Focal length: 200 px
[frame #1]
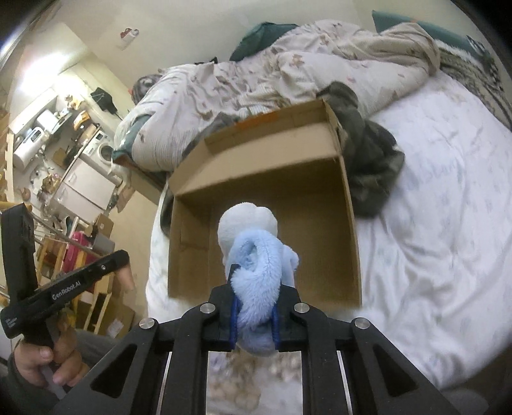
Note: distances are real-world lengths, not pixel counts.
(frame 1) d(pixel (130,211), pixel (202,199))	186.5 centimeters
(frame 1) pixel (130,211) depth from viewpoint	176.7 centimeters
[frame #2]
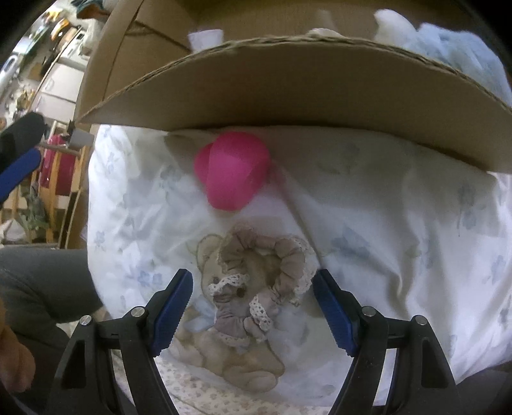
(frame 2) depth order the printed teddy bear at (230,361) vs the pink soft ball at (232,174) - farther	the printed teddy bear
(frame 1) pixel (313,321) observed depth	6.9 centimeters
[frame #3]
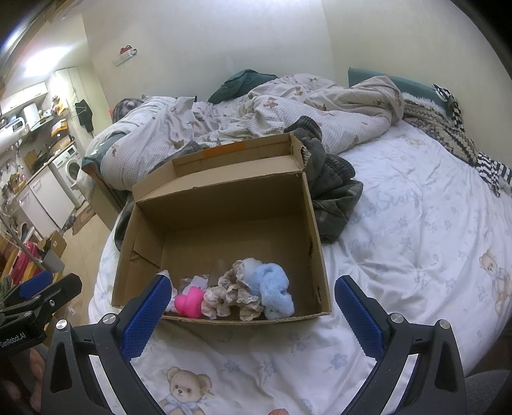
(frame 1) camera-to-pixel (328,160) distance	22.3 centimeters
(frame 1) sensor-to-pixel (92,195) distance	195.0 centimeters
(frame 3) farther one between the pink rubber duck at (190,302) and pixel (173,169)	pixel (173,169)
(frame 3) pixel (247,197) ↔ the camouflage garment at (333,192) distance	14.9 centimeters
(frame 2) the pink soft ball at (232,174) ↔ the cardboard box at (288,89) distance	4.6 centimeters
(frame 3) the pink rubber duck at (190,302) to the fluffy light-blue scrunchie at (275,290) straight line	12.8 centimeters
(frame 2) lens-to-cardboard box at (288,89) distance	5.7 centimeters
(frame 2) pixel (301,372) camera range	10.5 centimeters
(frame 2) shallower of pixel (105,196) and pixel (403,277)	pixel (403,277)
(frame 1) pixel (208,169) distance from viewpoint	36.1 centimeters
